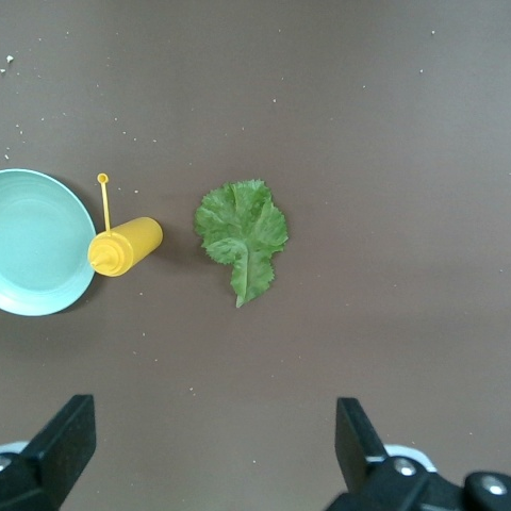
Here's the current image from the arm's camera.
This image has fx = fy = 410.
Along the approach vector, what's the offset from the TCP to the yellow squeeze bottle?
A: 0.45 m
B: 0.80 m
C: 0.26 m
C

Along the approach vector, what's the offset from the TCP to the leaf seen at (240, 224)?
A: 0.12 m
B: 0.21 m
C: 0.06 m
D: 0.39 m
D

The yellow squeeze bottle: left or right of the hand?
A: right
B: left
B

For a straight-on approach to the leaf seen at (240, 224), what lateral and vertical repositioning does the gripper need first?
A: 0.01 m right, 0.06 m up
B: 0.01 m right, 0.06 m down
A

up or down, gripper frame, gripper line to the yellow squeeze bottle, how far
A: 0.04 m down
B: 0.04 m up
B

